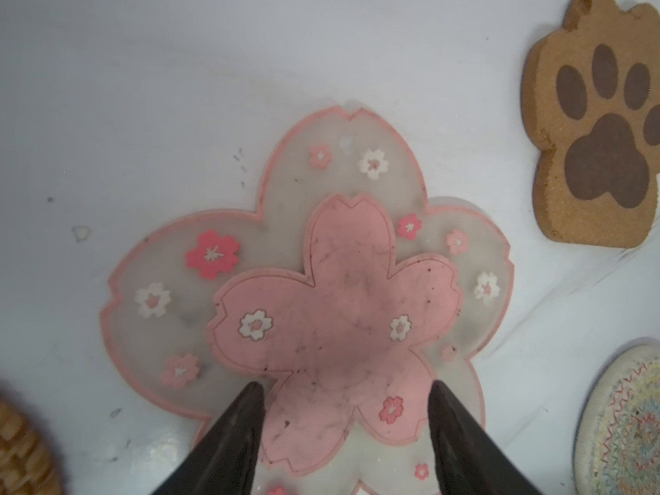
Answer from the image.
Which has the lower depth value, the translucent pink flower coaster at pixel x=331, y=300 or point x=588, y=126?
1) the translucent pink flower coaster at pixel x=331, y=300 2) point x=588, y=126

1)

